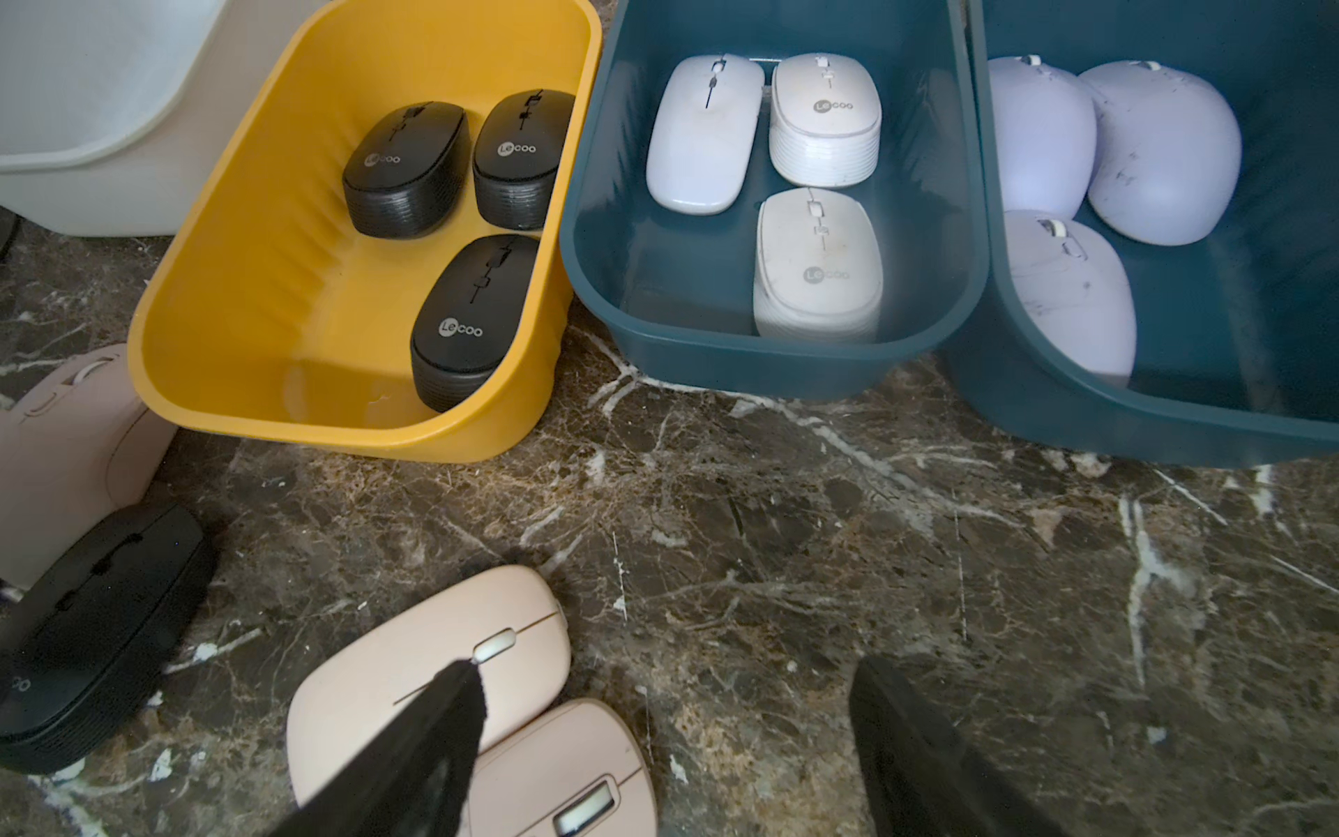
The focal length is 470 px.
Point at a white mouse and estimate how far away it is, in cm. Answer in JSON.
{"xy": [704, 129], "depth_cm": 25.6}
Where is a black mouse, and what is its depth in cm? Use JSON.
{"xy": [471, 309], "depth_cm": 21.7}
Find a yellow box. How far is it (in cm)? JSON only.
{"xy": [281, 303], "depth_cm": 24.1}
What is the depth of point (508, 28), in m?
0.26
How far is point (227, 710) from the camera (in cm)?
19.5
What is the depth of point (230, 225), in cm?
21.5
